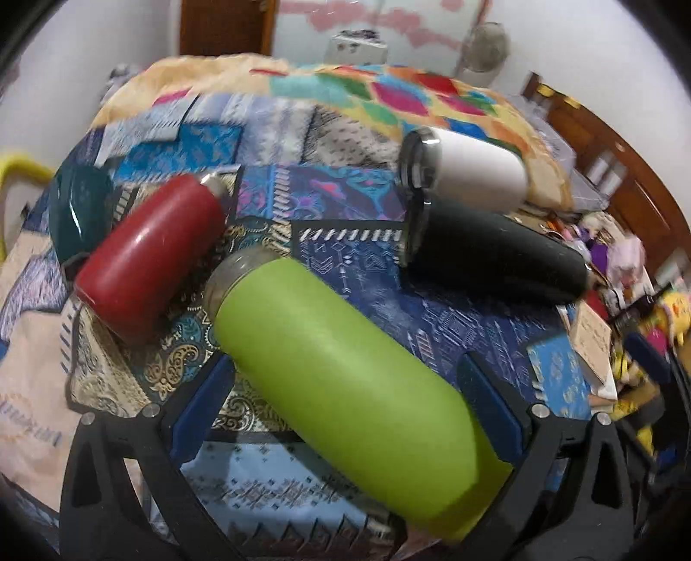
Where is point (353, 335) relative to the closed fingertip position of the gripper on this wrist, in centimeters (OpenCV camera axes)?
(0.3, -1.3, -3.2)

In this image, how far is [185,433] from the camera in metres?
0.06

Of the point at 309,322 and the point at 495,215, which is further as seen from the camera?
the point at 495,215

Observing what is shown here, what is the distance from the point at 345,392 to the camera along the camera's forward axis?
0.09 metres

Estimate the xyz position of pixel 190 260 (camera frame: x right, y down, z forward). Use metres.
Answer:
(-0.097, -0.011, 0.145)

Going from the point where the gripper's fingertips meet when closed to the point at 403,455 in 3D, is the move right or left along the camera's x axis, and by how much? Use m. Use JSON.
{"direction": "right", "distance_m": 0.020}

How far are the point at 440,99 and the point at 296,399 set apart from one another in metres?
0.94

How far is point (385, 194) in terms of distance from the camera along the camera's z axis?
26.5 centimetres

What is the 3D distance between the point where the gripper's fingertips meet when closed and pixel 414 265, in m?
0.08

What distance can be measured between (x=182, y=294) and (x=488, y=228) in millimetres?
216

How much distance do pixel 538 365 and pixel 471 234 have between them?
0.13 m

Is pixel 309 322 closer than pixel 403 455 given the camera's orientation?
No

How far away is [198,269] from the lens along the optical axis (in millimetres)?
171

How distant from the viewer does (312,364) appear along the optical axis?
0.300ft

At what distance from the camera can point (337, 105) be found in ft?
1.43

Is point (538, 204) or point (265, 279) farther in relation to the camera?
point (538, 204)

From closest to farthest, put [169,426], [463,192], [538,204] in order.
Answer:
[169,426]
[463,192]
[538,204]

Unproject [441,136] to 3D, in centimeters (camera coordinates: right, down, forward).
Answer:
(8.6, -12.8, 20.4)

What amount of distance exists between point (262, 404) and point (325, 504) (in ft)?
0.21

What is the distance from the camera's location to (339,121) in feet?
1.40

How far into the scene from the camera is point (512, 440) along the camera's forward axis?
57 mm

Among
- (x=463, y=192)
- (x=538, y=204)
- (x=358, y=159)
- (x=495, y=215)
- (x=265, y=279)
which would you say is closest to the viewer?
(x=265, y=279)

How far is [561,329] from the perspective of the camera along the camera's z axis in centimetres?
20.5

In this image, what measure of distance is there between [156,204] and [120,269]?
4.8 centimetres

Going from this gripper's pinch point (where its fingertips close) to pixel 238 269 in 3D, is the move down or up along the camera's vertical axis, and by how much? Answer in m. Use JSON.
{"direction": "up", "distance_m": 0.039}

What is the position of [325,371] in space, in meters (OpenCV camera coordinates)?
(-0.007, 0.033, 0.090)

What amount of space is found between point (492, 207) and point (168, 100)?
0.60 metres
